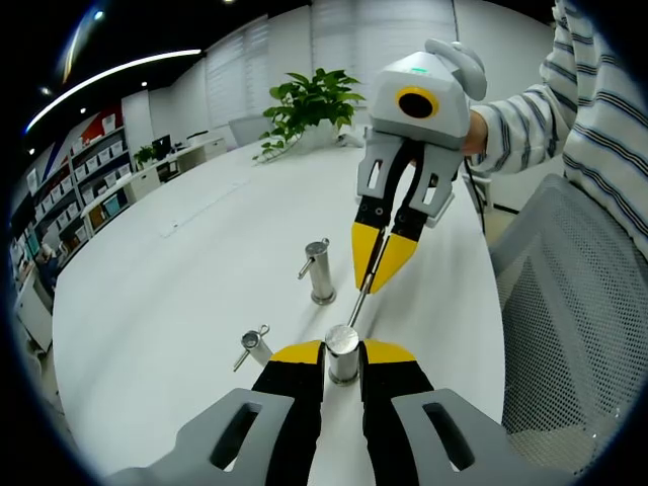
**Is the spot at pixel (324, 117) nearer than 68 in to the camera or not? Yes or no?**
yes

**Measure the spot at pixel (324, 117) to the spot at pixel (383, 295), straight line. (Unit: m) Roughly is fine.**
~0.74 m

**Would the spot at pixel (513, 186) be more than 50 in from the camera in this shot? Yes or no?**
yes

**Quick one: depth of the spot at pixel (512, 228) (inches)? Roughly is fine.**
~9 in

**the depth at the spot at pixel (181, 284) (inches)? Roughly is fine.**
~9 in

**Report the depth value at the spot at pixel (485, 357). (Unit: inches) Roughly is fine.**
~6 in

